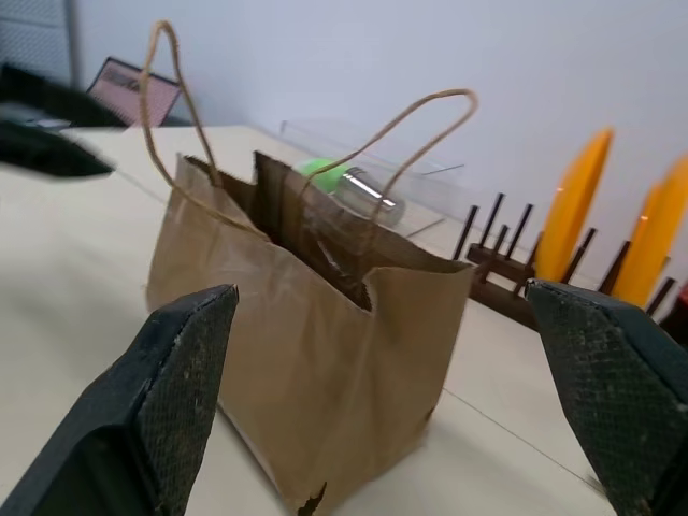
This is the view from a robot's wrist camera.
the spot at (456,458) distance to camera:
10.9 inches
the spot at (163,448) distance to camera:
2.6 inches
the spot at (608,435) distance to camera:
2.9 inches
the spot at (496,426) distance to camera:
12.1 inches
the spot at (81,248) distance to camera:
15.1 inches
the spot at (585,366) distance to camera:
3.1 inches
